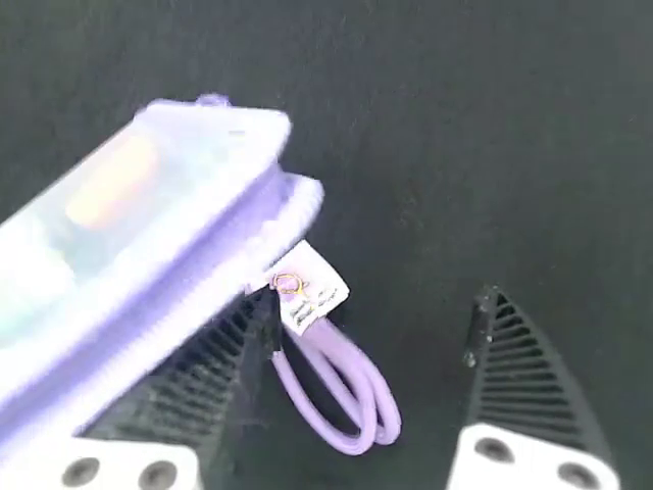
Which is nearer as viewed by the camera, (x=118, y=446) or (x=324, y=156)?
(x=118, y=446)

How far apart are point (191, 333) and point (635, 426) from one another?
0.21 meters

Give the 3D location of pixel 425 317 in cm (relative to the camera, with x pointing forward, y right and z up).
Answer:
(21.0, 4.8, -3.6)

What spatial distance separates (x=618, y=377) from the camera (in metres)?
0.22

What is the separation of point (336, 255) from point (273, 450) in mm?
87

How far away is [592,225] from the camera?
23.1 centimetres

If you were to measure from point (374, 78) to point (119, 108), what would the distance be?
122 millimetres

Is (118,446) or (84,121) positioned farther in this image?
(84,121)

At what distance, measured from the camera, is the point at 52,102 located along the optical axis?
0.21m

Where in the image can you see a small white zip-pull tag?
(307, 290)

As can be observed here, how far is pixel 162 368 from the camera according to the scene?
0.11 m

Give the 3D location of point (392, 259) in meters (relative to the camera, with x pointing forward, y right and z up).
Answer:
(0.213, 0.034, -0.009)

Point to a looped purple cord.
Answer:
[341, 397]

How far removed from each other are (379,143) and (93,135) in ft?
0.43

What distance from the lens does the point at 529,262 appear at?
22.2 cm

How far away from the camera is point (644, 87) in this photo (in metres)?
0.26

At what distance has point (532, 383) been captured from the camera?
99mm

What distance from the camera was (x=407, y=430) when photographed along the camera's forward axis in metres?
0.20

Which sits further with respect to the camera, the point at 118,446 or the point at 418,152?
the point at 418,152
